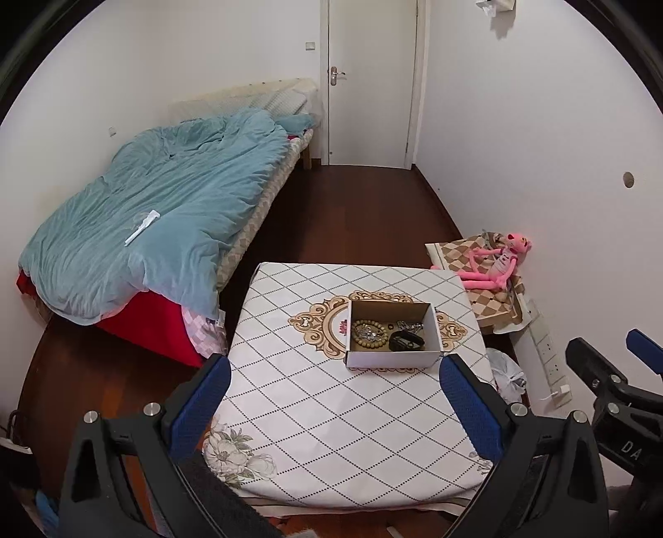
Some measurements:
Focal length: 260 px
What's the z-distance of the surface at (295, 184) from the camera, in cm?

About 208.0 centimetres

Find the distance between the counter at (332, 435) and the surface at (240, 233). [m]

About 0.672 metres

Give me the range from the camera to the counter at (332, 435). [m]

About 0.387 metres

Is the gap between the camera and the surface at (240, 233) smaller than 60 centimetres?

No

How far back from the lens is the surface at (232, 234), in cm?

About 72.2 centimetres

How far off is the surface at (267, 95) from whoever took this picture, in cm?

About 176.7 centimetres

